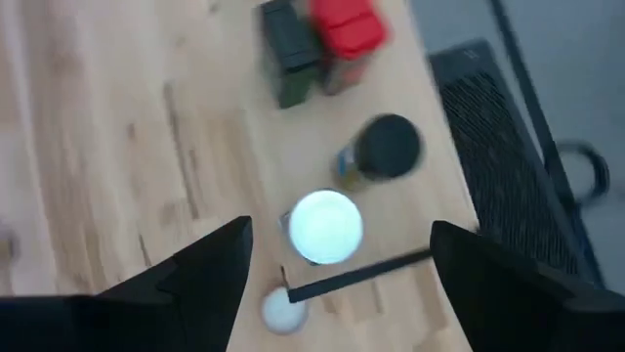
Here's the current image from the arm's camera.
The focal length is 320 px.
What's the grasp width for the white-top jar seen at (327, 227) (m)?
0.045 m

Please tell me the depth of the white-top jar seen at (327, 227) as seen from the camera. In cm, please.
19.3 cm

